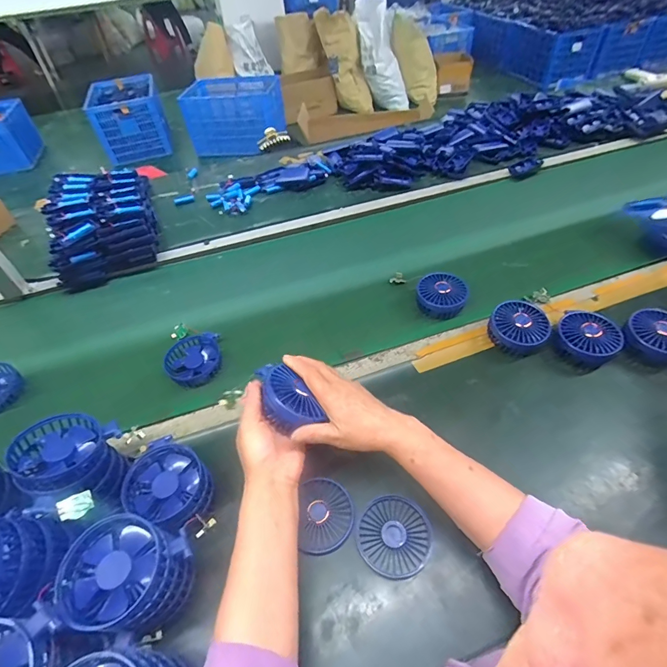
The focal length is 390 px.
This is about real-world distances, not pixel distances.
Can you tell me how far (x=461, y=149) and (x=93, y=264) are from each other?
92.7 centimetres

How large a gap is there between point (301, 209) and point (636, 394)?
768 millimetres

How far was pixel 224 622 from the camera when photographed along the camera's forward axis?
0.34 metres

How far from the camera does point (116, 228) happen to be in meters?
0.80

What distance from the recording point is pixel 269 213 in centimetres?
95.4

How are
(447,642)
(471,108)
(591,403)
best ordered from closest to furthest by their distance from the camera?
1. (447,642)
2. (591,403)
3. (471,108)

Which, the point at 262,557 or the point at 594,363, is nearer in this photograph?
the point at 262,557

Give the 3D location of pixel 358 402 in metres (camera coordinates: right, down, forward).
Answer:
(0.029, 0.079, 0.444)

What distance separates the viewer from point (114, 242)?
805 mm

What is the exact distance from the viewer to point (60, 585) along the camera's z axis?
351 mm

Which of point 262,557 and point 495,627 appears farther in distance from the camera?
point 495,627

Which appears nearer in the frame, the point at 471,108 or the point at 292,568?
the point at 292,568

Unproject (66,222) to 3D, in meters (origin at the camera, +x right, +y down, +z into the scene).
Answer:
(-0.544, -0.225, 0.789)

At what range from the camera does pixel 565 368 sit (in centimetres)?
58.7

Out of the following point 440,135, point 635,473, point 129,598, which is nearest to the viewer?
point 129,598

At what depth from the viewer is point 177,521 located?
42.2cm

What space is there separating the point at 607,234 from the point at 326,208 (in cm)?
61.0

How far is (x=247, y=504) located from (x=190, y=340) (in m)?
0.35

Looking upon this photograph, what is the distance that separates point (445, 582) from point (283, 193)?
88.1cm

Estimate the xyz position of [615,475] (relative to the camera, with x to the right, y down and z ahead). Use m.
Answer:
(0.363, 0.183, 0.500)

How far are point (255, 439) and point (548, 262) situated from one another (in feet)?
3.07

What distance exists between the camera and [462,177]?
3.173 feet

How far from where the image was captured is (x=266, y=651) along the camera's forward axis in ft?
1.08
